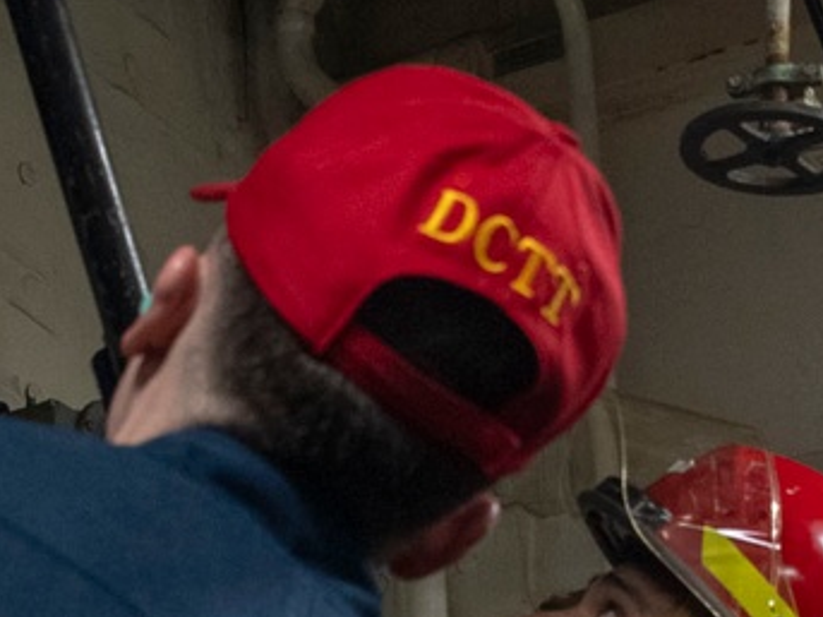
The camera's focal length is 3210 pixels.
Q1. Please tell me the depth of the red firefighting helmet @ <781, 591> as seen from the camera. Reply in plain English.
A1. 249 centimetres, roughly.

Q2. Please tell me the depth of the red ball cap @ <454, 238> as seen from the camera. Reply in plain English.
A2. 140 centimetres, roughly.

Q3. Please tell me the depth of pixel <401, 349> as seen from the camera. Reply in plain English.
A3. 138 centimetres, roughly.

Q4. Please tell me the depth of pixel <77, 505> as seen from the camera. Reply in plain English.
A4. 126 centimetres, roughly.

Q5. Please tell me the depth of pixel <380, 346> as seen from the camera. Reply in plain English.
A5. 138 centimetres, roughly.

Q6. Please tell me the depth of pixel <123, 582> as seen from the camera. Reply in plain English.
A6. 125 centimetres, roughly.

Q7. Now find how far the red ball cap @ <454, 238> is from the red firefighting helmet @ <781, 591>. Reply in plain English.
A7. About 113 centimetres.

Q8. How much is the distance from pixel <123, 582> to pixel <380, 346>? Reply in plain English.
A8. The distance is about 19 centimetres.

